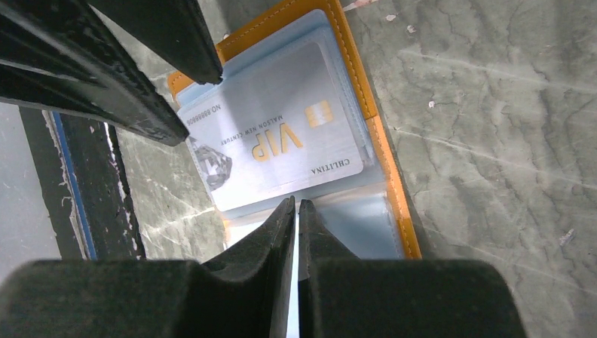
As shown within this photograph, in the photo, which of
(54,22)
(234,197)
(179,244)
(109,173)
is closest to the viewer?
(54,22)

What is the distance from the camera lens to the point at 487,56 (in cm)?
10.8

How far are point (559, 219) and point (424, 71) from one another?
6.9cm

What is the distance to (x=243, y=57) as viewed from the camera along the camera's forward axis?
149 millimetres

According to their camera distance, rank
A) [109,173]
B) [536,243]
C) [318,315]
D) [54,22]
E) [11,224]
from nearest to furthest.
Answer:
[318,315], [54,22], [536,243], [109,173], [11,224]

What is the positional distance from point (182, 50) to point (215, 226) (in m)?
0.10

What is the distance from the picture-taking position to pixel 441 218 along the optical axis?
12.7cm

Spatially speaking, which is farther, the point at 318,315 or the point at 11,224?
the point at 11,224

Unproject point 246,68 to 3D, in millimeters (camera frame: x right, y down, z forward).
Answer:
(-23, -45, 145)

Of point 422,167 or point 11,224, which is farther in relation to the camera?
point 11,224

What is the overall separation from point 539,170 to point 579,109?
22 millimetres

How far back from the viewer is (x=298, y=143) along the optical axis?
0.14 m

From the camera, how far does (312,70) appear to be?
0.13 m

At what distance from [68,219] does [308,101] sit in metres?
0.26

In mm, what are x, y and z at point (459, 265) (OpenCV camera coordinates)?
(16, 10, 33)

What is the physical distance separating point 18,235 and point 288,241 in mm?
377

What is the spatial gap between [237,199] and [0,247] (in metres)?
0.39

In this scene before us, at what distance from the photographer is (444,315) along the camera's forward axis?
3.0 cm

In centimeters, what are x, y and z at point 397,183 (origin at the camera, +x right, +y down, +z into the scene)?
(4.0, 0.6, 13.2)

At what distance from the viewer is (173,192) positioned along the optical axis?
0.685 feet

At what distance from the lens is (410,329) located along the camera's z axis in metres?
0.03

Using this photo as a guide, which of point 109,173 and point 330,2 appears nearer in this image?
point 330,2

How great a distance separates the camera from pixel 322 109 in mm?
131
